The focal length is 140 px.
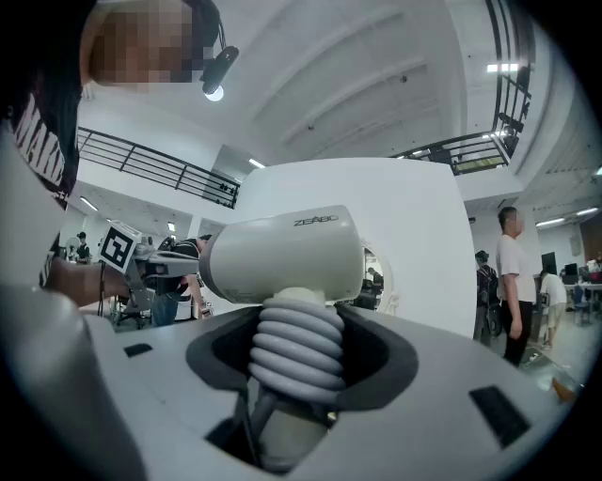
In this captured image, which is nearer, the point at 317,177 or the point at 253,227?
the point at 253,227

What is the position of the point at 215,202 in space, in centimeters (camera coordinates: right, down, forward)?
(-225.6, -95.6, 338.6)

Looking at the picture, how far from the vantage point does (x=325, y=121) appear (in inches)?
140.89

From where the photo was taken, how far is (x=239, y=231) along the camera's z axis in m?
0.102

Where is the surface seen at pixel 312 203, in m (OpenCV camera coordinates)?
(0.127, -0.375, 1.489)

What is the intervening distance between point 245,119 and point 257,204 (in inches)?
131.46

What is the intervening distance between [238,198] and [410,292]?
12.354ft

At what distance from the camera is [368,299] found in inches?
35.62

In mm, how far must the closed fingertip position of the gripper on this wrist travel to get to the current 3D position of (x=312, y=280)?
34

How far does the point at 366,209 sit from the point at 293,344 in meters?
1.144

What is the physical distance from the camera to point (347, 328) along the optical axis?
7.9 cm

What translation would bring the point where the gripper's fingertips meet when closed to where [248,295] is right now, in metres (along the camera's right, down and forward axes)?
(-0.032, -0.011, -0.009)

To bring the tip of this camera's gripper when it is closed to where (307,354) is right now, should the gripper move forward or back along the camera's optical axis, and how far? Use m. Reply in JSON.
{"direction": "back", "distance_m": 0.042}

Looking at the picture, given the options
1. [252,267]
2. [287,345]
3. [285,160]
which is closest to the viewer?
[287,345]

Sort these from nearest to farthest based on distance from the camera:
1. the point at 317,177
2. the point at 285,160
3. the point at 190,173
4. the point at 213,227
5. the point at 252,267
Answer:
the point at 252,267 → the point at 317,177 → the point at 190,173 → the point at 213,227 → the point at 285,160

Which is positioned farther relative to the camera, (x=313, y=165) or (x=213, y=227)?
(x=213, y=227)

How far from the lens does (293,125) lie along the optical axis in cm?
380.0

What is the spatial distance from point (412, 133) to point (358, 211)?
483.8 cm

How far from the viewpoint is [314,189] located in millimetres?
1518

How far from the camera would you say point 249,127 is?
144.58 inches

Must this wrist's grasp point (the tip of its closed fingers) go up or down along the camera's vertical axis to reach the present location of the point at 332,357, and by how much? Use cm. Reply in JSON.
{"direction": "down", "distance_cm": 1.9}

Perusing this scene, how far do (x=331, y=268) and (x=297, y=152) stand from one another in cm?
573.1

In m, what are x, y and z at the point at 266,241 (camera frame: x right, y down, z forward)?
(-0.023, 0.002, 0.095)

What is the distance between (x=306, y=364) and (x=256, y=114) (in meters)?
5.336

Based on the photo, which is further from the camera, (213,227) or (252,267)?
(213,227)

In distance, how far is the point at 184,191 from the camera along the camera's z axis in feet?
8.965

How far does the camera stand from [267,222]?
0.102 m
